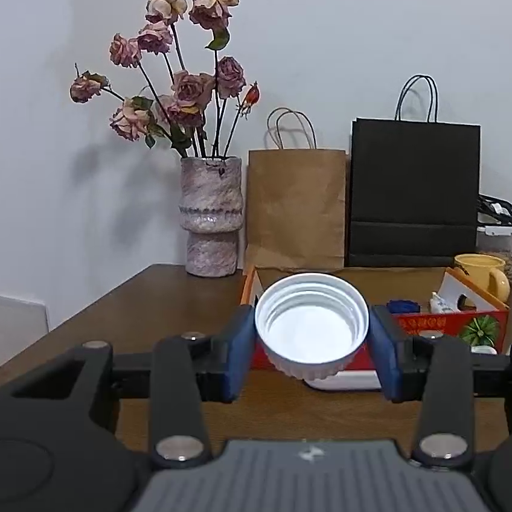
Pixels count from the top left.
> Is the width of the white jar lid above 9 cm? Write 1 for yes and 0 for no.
0
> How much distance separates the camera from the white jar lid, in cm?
15.1 cm.
